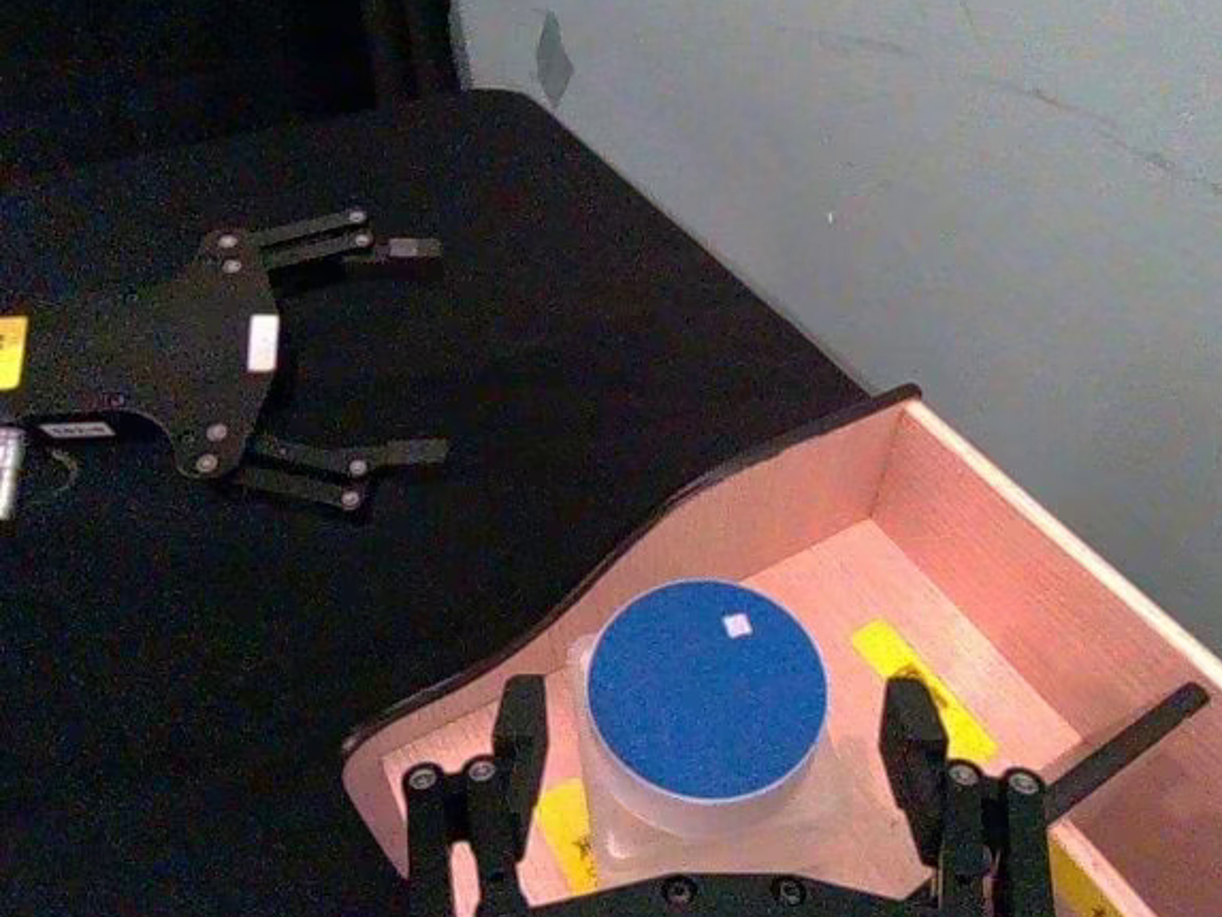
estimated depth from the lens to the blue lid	17.0 cm
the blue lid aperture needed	4.9 cm
